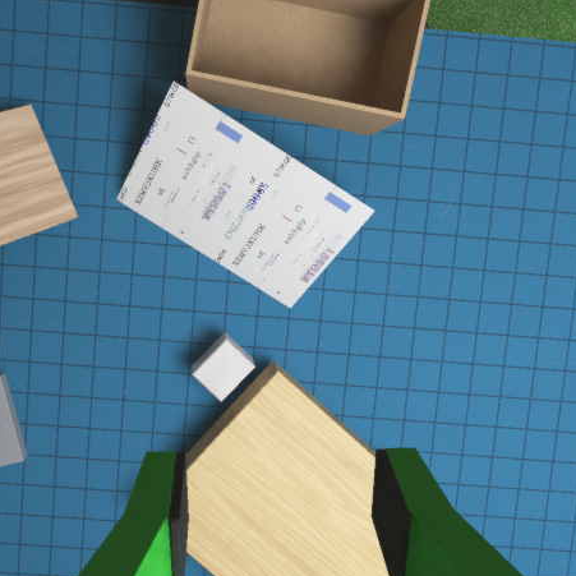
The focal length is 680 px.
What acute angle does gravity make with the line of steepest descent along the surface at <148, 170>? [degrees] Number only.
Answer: 52
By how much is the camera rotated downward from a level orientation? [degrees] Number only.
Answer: 81
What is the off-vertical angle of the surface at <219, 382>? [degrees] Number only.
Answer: 90
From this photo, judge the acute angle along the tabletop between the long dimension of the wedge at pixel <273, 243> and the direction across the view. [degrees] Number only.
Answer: 33
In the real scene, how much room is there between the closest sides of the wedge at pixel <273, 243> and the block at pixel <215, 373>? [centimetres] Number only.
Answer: 4.0
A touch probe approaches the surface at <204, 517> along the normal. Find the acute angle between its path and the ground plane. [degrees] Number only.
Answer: 90
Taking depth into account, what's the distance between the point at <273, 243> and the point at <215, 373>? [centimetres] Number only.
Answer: 9.8
